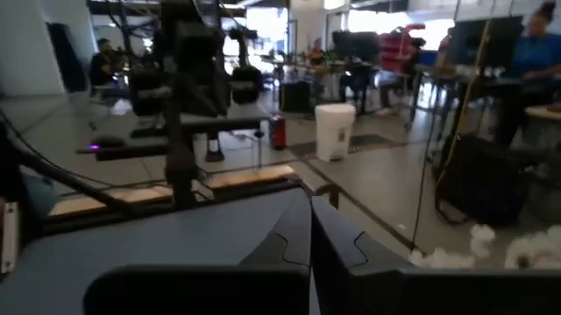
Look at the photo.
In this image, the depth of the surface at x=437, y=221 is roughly 220.1 cm.
